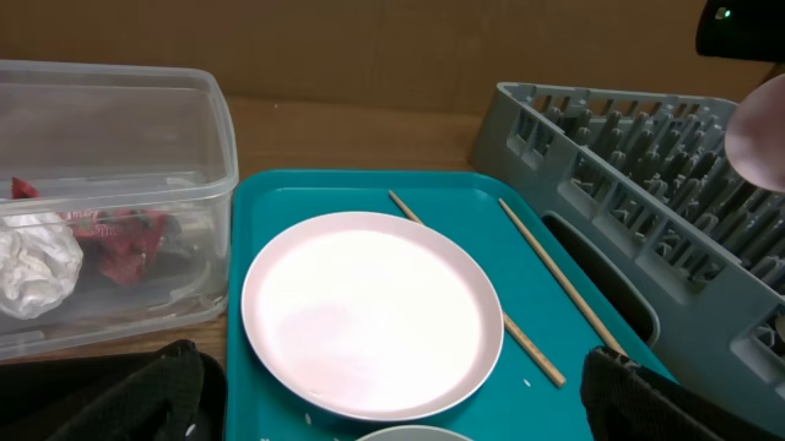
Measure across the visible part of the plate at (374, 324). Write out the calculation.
Actual span ~ 18.0 cm
Edge pixels: (247, 275), (497, 358)
Span in pixels = sqrt((497 - 247)**2 + (358 - 275)**2) = 263 px
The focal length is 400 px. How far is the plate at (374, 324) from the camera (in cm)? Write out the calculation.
Distance from the camera = focal length * actual span / span in pixels = 400 * 18.0 / 263 = 27.4 cm
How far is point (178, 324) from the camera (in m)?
0.26
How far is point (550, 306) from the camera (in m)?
0.34
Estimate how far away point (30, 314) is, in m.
0.22
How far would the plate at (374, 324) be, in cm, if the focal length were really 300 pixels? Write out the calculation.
Distance from the camera = focal length * actual span / span in pixels = 300 * 18.0 / 263 = 20.5 cm
